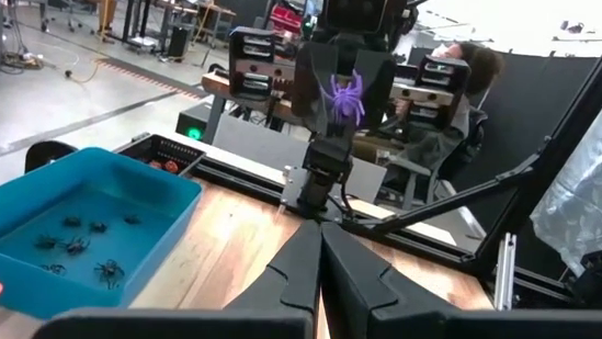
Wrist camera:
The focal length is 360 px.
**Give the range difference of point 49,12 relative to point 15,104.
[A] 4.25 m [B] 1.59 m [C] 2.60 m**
[C]

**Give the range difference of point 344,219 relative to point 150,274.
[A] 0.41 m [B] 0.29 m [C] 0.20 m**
[B]

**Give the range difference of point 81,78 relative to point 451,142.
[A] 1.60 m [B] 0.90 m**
[A]

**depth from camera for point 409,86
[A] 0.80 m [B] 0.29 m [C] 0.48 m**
[B]

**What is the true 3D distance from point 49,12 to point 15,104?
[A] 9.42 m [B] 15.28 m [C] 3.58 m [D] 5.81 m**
[C]

